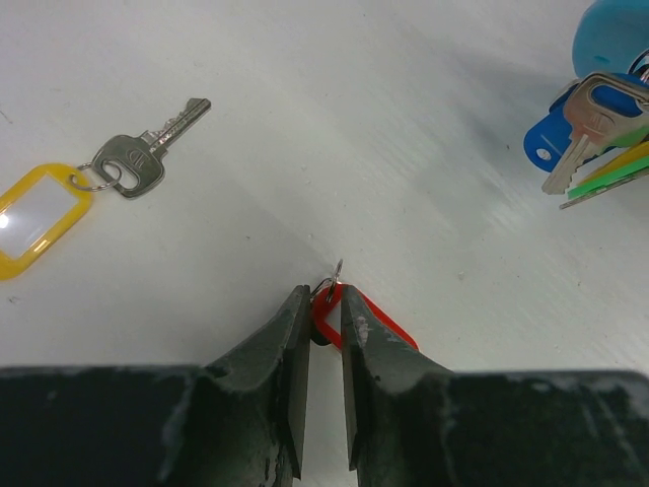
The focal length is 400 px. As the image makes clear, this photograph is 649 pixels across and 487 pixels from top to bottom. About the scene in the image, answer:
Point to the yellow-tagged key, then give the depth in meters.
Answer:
(133,167), 0.154 meters

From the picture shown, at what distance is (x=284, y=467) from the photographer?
0.231 ft

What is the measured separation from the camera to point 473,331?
168 millimetres

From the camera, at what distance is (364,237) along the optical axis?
0.550 feet

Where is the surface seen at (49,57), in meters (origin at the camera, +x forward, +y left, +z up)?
(0.158, 0.114, 0.075)

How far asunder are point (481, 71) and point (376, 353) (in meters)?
0.17

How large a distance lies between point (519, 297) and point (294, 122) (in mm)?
127

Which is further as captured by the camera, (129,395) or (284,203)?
(284,203)

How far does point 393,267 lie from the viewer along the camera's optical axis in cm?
16.7

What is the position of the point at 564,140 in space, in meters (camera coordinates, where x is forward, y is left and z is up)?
(0.120, -0.071, 0.031)

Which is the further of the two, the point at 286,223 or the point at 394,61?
the point at 394,61

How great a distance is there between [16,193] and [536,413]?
17.0 cm

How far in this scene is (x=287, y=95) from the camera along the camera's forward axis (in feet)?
0.58

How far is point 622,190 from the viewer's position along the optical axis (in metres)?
0.20

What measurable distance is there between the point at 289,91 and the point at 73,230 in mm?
104

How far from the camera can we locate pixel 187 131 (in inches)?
6.40

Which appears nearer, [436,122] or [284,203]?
[284,203]

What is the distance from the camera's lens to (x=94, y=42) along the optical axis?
164 millimetres

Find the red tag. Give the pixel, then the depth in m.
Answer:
[331, 332], 0.153 m
